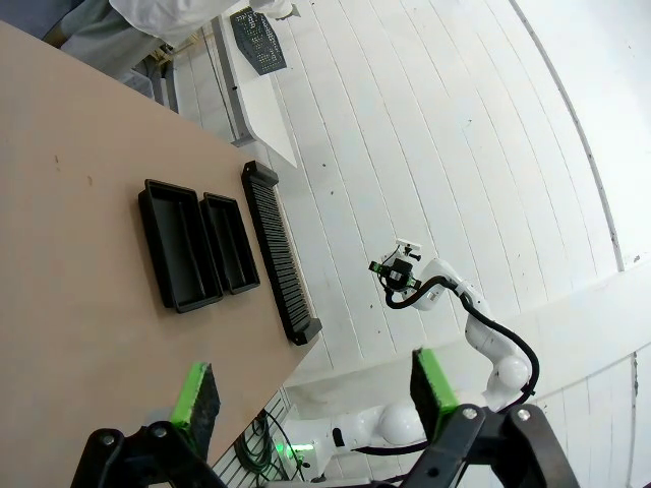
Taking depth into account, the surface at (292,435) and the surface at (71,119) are 91.7 centimeters apart.
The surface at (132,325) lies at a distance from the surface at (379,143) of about 192.9 centimeters.
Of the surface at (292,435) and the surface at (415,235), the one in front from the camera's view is the surface at (292,435).
